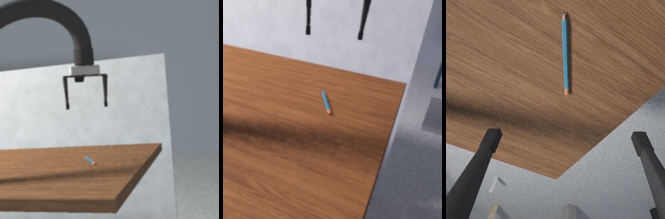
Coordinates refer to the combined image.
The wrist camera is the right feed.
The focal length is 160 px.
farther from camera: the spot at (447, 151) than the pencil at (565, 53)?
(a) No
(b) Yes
b
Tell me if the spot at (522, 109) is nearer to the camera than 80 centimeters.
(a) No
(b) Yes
b
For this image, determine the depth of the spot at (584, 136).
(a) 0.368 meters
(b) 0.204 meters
a
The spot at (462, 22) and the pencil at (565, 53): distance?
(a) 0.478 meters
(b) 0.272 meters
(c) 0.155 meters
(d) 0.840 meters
c
